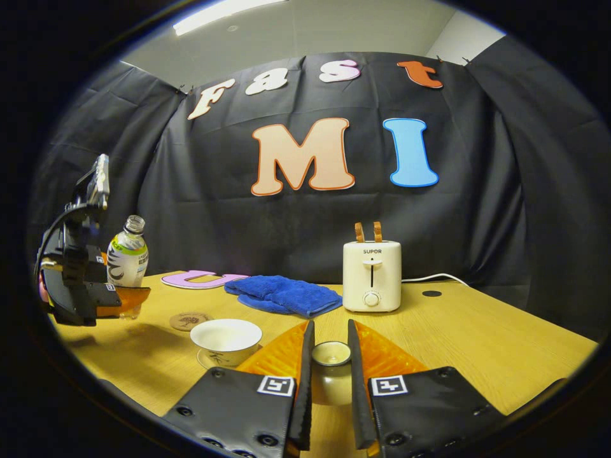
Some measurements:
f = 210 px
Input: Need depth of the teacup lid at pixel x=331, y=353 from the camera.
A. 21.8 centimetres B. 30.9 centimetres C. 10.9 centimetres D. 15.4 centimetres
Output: C.
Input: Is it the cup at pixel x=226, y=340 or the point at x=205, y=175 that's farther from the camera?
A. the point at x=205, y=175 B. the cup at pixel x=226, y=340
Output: A.
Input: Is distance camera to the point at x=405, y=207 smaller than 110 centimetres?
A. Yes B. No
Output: A.
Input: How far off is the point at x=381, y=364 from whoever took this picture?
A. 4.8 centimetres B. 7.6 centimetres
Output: B.
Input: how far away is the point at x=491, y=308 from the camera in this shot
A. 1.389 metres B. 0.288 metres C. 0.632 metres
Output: B.
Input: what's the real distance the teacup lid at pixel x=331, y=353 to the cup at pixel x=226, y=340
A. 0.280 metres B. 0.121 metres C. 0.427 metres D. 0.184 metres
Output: D.
